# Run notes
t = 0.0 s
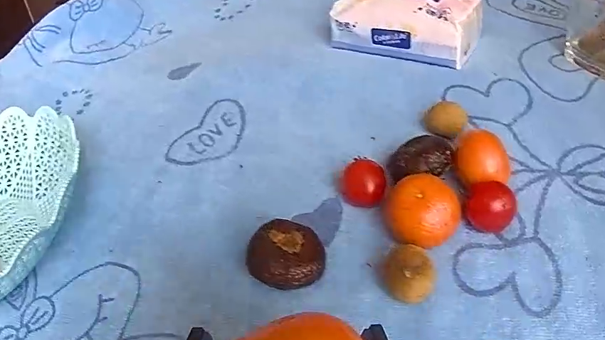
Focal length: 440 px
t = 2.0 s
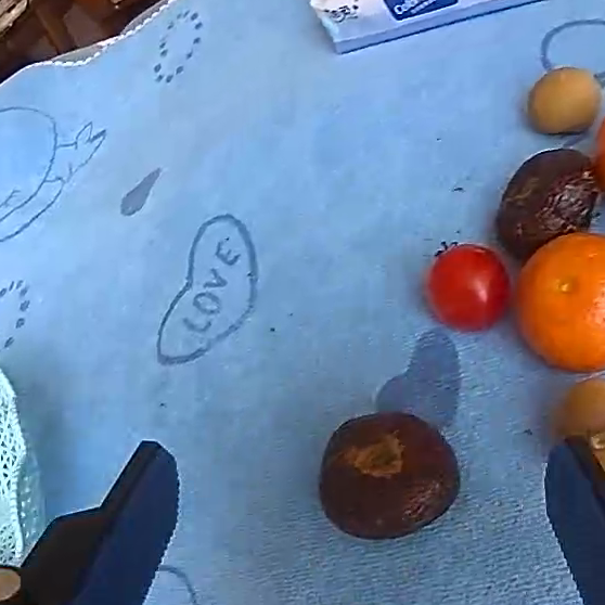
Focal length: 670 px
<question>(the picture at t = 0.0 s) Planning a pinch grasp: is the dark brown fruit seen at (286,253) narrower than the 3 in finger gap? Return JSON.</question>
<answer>{"result": true}</answer>
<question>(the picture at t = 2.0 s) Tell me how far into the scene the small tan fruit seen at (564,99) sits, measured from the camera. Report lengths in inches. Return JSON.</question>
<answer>{"result_in": 9.2}</answer>
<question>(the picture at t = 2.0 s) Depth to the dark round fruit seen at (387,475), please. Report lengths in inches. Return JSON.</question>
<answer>{"result_in": 7.1}</answer>
